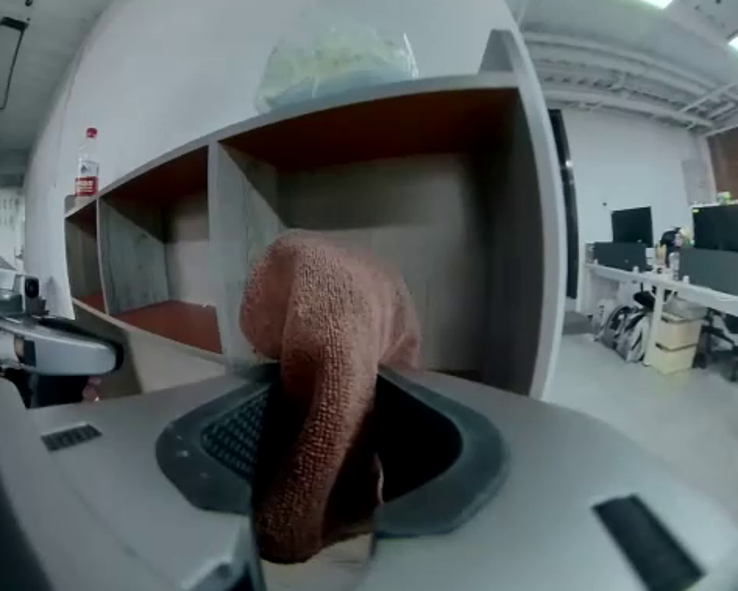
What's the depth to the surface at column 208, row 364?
around 0.40 m
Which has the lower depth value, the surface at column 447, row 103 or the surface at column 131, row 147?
the surface at column 447, row 103
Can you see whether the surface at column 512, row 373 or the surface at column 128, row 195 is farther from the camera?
the surface at column 128, row 195
